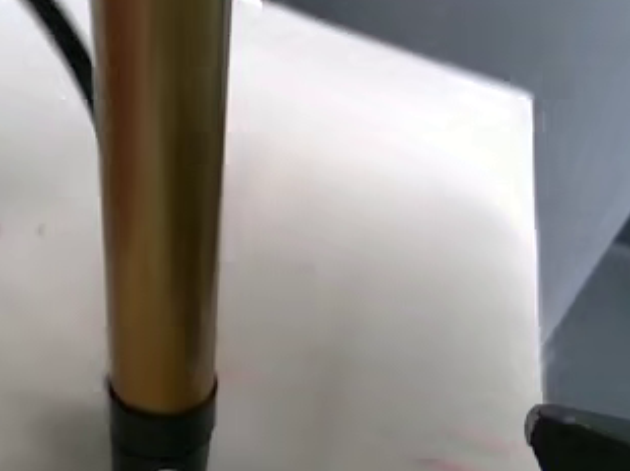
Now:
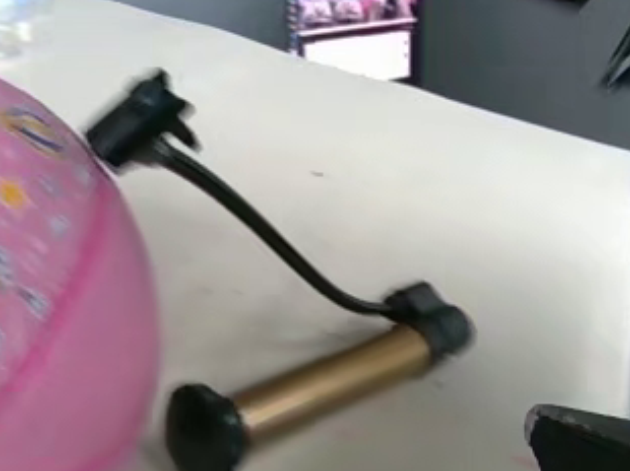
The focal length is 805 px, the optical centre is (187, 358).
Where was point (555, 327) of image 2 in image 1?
[448, 289]
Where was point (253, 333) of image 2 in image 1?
[62, 304]
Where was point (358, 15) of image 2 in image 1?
out of view
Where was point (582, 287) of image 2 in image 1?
[472, 239]
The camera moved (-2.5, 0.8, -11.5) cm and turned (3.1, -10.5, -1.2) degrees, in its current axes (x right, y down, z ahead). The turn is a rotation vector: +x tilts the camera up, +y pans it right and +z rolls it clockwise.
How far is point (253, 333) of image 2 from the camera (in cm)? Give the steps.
In image 1: (62, 304)
Lens distortion: small
Without the rotation = (62, 304) rotated by (-3.1, 10.5, 1.2) degrees = (211, 347)
Shift in x = 211 − 253 = -42 px
Pixels from centre = 211 − 187 = 24 px
Depth = (focal length × move right − pixels from centre × move ahead) ÷ shift = (805 × (-2.5) − 24 × (-11.5)) ÷ (-42) = (-2012.5 − (-276)) ÷ (-42) = -1736.5 ÷ (-42) = 41.3 cm
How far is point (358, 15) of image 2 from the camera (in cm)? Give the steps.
In image 1: out of view, so can't triangulate
Estimated depth ≈ 108.2 cm
